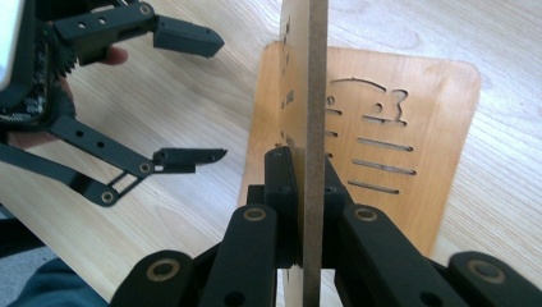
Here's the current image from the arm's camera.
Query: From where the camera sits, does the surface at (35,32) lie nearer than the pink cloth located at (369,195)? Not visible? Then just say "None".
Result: None
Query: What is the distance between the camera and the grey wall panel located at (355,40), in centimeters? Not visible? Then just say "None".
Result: None
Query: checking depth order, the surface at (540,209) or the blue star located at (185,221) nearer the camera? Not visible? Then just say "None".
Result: None
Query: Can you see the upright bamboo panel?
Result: Yes.
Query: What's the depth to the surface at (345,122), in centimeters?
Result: 18.8
